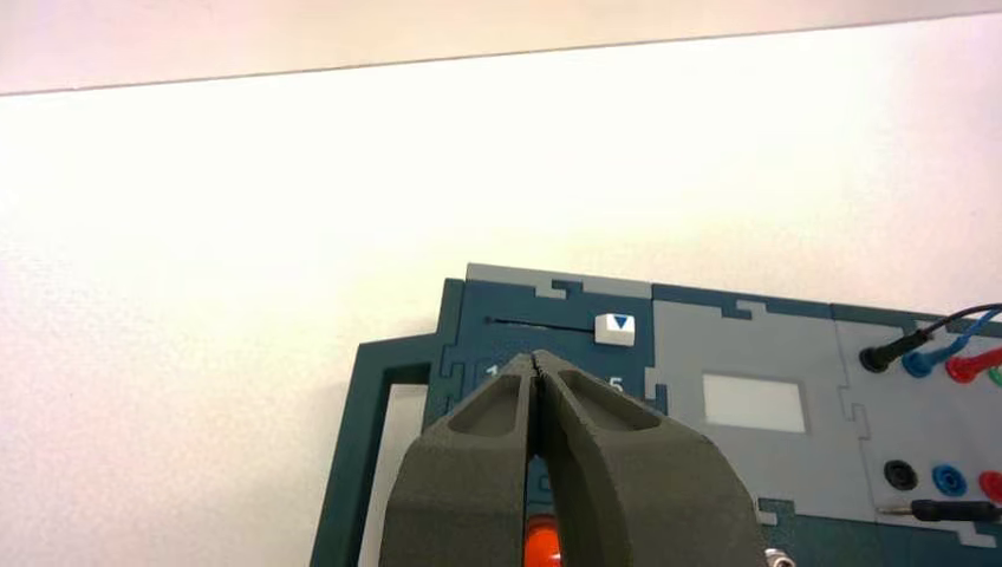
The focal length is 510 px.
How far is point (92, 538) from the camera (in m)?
0.285
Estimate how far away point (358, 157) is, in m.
0.409
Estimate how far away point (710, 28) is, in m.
0.483
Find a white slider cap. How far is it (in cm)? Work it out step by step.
Position in the image: (615, 328)
Endpoints: (594, 330), (635, 330)
Size in pixels = 635 - 594 = 41 px
Physical size ≈ 1.9 cm
Distance from the camera = focal length · physical size / size in pixels = 510 · 1.9 / 41 = 23.6 cm
